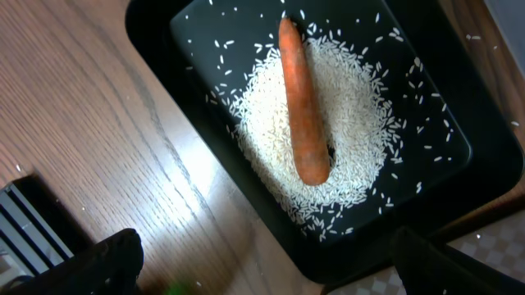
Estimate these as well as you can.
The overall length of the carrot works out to 13 centimetres.
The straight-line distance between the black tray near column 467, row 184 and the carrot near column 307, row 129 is 14 centimetres.
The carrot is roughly 2 centimetres across.
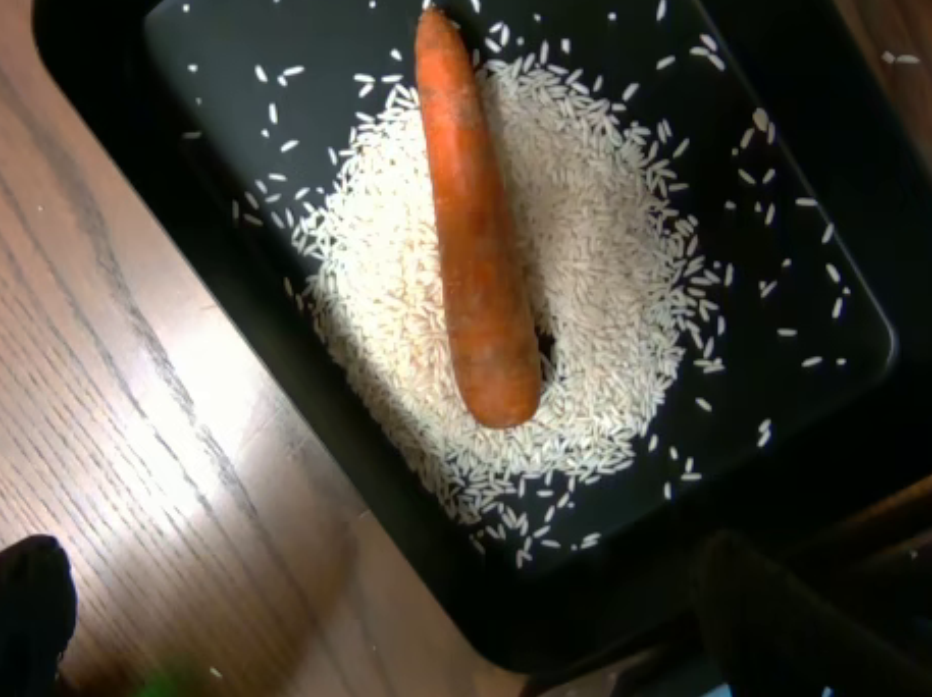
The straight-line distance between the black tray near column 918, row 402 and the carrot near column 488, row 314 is 15 centimetres.
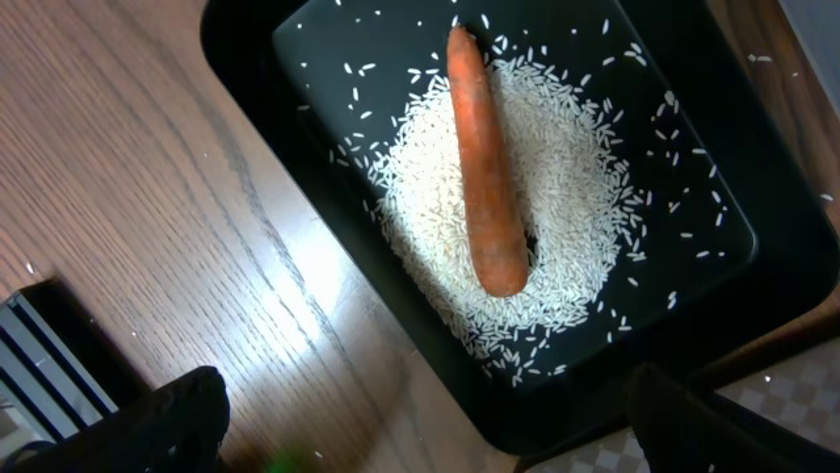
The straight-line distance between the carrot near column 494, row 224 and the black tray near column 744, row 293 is 14 centimetres.
